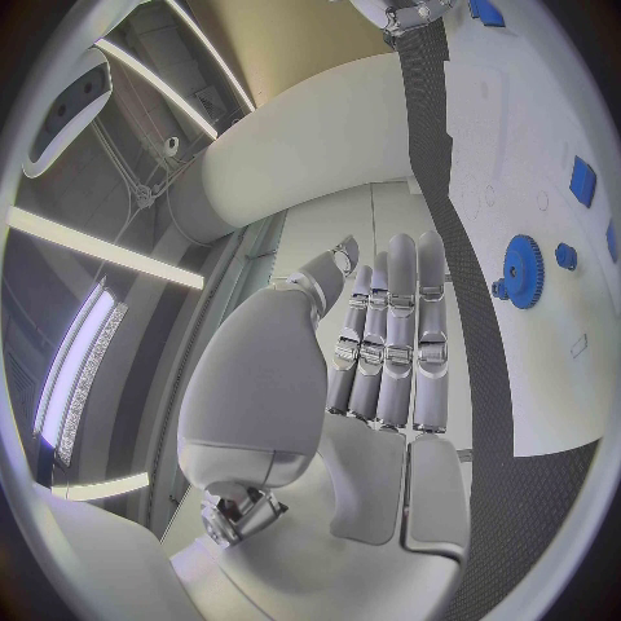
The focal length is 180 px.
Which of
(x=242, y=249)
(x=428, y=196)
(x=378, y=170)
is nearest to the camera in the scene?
(x=428, y=196)

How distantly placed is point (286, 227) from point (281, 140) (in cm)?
65.2

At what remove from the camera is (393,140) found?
837 mm

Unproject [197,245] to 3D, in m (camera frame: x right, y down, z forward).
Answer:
(-1.416, -0.651, 1.824)

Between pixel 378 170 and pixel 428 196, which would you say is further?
pixel 378 170

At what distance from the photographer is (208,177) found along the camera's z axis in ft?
4.104

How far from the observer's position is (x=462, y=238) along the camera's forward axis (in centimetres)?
24.9

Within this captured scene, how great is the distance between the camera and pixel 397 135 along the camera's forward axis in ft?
2.635

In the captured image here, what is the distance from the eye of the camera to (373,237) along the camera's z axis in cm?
119.5

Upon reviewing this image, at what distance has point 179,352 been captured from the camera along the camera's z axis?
4.296 feet

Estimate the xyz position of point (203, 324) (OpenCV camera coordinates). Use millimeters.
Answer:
(-1109, 100, 1584)

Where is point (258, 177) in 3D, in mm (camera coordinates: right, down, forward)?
(-441, -854, 1214)

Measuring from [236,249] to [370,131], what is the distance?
5.733 feet

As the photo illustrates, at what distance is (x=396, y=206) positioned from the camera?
1252mm

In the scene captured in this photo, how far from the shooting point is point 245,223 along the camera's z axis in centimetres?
165.2

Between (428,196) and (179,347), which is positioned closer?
(428,196)

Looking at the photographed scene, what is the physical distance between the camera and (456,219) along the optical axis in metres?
0.262

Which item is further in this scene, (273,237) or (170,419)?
(273,237)

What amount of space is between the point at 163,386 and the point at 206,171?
62.53 inches

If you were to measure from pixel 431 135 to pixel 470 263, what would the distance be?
0.253 m

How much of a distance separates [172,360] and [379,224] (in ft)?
6.539

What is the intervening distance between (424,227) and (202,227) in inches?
82.34

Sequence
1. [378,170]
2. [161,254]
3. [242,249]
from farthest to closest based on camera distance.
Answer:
1. [242,249]
2. [161,254]
3. [378,170]
